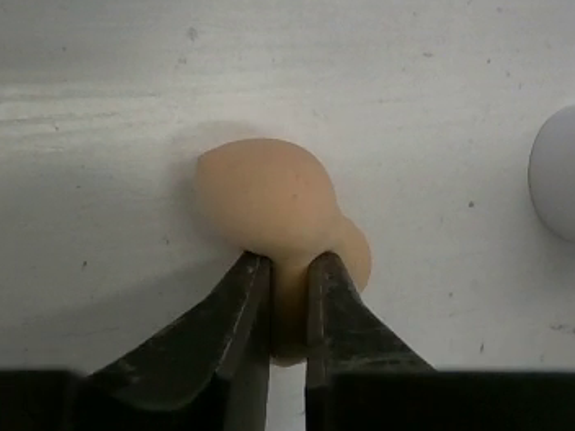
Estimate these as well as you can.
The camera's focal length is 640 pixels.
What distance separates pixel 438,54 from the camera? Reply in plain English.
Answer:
Pixel 438,54 lies at roughly 0.179 meters from the camera.
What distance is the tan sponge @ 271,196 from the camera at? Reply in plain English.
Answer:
In this image, the depth of the tan sponge @ 271,196 is roughly 0.134 meters.
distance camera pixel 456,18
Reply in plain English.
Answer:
From where the picture was taken, pixel 456,18 is about 0.180 meters away.
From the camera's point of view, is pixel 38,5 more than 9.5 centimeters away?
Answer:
Yes.
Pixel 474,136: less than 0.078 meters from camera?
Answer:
No.
